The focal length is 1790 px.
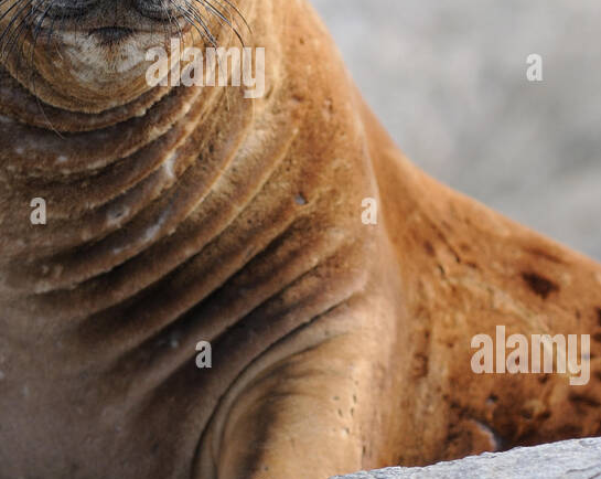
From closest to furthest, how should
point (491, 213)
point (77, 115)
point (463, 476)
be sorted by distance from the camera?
point (463, 476) → point (77, 115) → point (491, 213)

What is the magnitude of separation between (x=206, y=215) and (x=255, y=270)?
0.17 metres

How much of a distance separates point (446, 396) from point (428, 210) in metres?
0.52

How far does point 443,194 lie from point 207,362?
3.24 feet

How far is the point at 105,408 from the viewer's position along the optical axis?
13.8 ft

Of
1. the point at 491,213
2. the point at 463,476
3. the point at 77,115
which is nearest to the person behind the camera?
the point at 463,476

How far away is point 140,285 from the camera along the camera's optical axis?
420 centimetres

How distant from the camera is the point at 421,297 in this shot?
14.8ft

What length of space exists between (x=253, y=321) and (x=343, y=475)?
0.97 metres

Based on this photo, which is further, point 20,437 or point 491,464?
point 20,437

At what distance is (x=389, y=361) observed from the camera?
430 cm

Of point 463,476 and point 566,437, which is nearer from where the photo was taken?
point 463,476

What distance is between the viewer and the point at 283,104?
4367 millimetres

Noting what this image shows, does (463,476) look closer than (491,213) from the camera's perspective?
Yes

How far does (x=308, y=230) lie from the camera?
4.29 m

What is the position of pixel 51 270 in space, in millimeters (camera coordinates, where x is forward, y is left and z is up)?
(4126, 577, -73)

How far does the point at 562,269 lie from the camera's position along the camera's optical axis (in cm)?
478

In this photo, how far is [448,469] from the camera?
3109 millimetres

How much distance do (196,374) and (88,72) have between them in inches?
31.7

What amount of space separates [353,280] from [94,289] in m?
0.61

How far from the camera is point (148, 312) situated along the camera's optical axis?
166 inches

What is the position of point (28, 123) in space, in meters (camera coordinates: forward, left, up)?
(4.07, 0.63, 0.27)

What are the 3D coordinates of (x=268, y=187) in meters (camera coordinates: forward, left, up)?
(4.29, 0.08, 0.13)
